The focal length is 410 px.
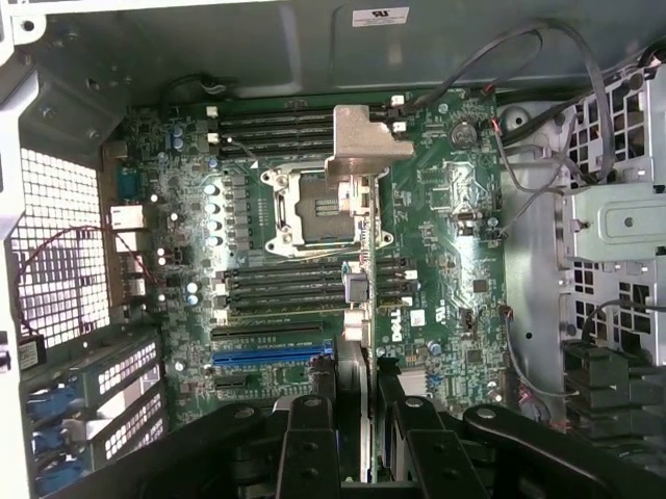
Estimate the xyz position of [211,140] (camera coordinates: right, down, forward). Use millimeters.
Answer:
(-90, -86, 308)

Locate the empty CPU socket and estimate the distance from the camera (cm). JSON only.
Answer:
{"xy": [311, 208], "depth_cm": 32.7}

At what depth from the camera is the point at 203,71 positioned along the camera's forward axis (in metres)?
0.28

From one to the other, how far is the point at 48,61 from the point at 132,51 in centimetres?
5.2

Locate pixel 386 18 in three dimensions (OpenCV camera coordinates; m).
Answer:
(0.030, -0.130, 0.223)

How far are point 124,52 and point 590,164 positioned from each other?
13.24 inches

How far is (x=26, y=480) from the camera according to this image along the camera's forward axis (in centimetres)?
18.5

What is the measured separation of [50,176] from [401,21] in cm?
22.1

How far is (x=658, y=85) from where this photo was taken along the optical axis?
257 millimetres

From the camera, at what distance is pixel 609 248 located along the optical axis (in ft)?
0.84

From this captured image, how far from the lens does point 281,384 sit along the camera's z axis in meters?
0.33

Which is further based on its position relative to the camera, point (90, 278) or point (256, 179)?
point (256, 179)

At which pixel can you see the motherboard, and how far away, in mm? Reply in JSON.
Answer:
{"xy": [436, 239], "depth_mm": 332}

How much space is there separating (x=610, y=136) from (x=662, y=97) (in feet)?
0.15

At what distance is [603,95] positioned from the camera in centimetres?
24.9

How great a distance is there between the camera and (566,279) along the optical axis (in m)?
0.35

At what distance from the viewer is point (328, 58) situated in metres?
0.27

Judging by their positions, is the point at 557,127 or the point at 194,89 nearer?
the point at 194,89

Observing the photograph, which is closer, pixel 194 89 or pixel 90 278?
pixel 90 278
